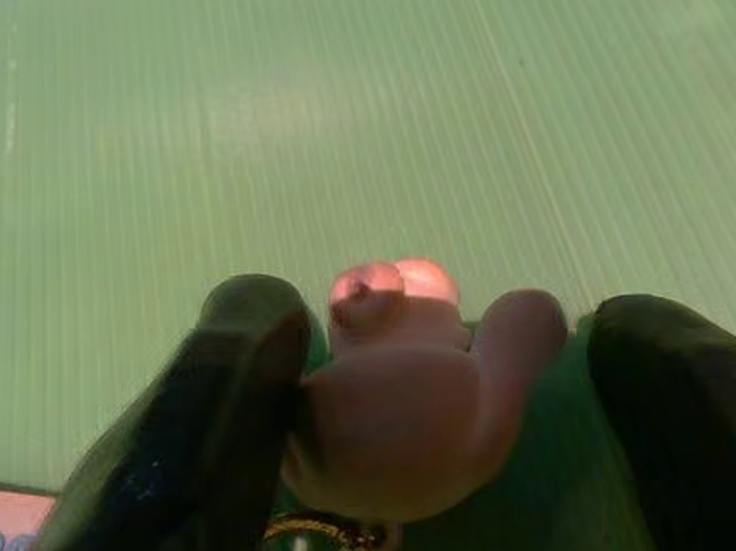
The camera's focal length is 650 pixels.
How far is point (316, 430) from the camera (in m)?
0.09
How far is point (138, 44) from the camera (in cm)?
14.3
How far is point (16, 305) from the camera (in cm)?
12.0
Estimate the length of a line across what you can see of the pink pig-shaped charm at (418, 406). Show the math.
Physical size ≈ 3.9 cm
Edge pixels: (380, 526), (457, 287)
Size in pixels = √((457 − 380)² + (526 − 287)²) = 251 px
